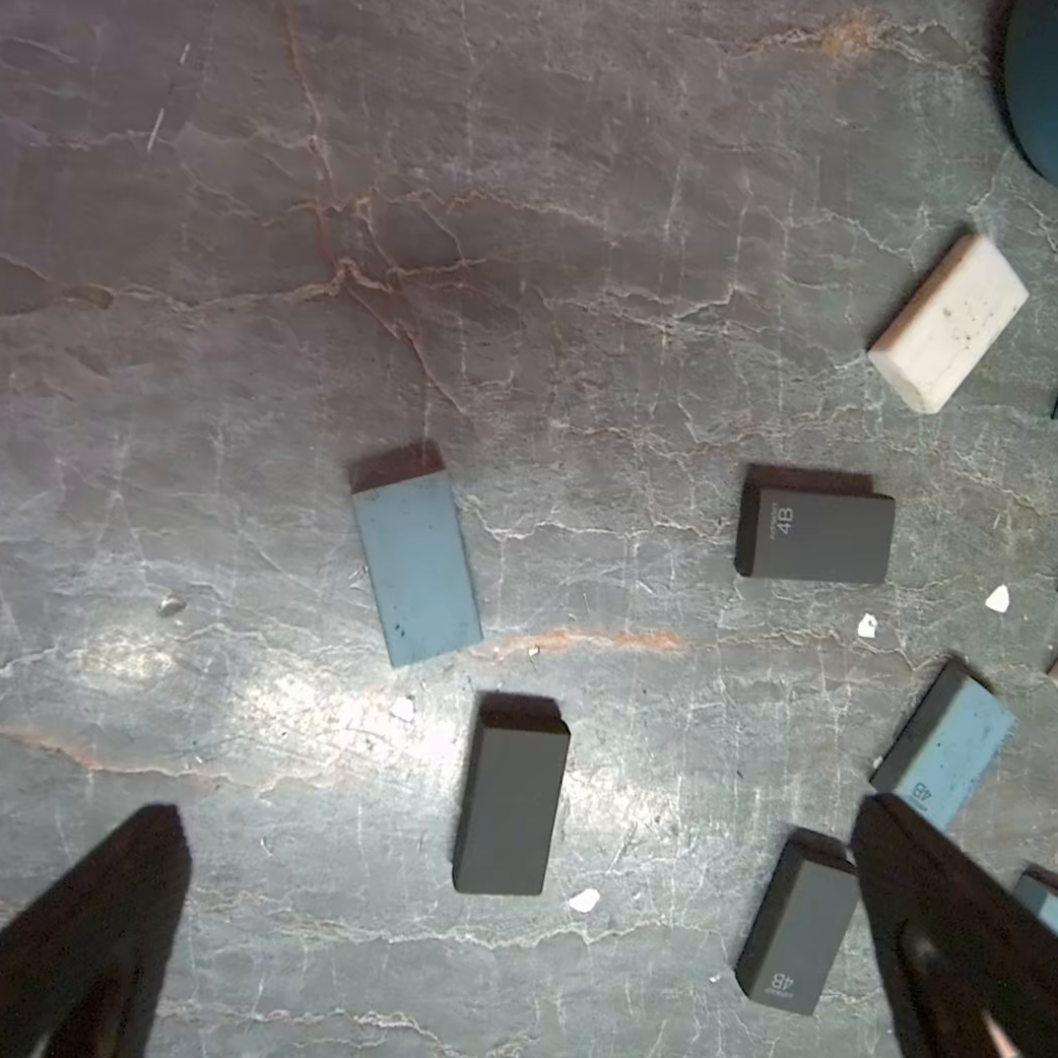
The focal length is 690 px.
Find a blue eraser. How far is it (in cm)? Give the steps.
Position in the image: (955, 732)
Opposite edges: (910, 721), (985, 770)
Size in the image = √((985 - 910)² + (770 - 721)²) = 90 px
Actual size ≈ 2.8 cm
Depth = focal length · actual size / size in the image = 690 · 2.8 / 90 = 21.5 cm
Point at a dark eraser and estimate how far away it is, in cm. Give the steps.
Position in the image: (806, 910)
Opposite edges: (768, 1005), (831, 851)
Size in the image = √((831 - 768)² + (1005 - 851)²) = 166 px
Actual size ≈ 4.8 cm
Depth = focal length · actual size / size in the image = 690 · 4.8 / 166 = 20.0 cm
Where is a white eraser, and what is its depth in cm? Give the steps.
Position in the image: (955, 317)
Opposite edges: (896, 390), (1002, 257)
Size in the image = √((1002 - 896)² + (390 - 257)²) = 170 px
Actual size ≈ 4.7 cm
Depth = focal length · actual size / size in the image = 690 · 4.7 / 170 = 19.1 cm
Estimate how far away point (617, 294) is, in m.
0.19
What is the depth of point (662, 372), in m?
0.19
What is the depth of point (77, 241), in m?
0.16
